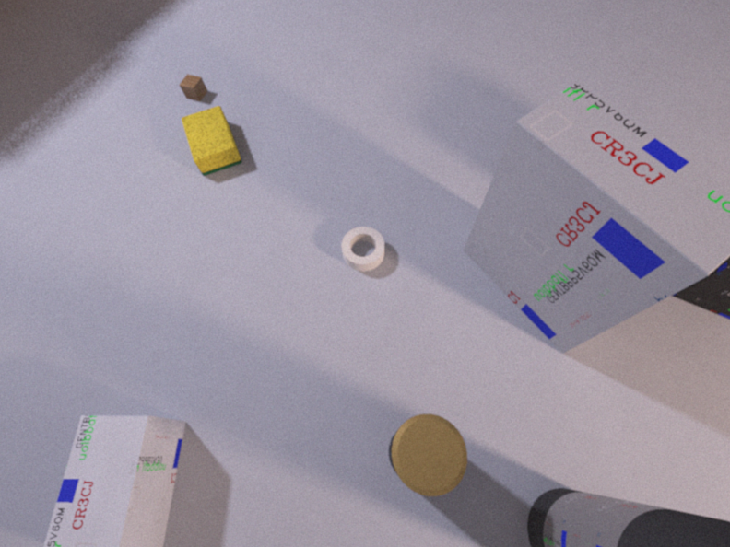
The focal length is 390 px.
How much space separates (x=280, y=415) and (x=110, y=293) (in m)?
0.266

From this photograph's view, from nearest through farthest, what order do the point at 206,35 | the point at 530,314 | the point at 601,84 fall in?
the point at 530,314, the point at 601,84, the point at 206,35

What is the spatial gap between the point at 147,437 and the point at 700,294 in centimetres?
57.7

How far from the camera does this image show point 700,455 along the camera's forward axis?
1.258 feet

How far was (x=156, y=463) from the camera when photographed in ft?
1.174

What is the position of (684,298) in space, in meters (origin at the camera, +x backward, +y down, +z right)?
(-0.445, 0.029, 0.363)

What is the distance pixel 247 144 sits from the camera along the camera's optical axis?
57.2cm

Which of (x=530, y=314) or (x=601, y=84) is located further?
(x=601, y=84)

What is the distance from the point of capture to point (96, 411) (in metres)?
0.422

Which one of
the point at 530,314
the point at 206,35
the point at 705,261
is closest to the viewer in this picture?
the point at 705,261

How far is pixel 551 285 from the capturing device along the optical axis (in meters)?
0.375

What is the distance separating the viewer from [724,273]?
0.388m

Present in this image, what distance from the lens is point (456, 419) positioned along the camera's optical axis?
15.95 inches

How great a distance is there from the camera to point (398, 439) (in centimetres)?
27.7

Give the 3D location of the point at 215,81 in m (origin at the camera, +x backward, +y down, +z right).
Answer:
(-0.629, -0.310, -0.242)

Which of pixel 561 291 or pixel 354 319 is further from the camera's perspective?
pixel 354 319

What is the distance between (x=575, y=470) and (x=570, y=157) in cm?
30.0

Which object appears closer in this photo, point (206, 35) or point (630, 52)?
point (630, 52)

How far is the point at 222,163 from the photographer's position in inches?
21.34

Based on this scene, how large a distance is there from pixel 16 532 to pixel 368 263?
43.9cm

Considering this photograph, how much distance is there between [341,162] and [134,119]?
0.337 m

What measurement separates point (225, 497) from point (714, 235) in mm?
455

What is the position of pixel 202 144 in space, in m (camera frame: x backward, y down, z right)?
(-0.533, -0.177, -0.222)
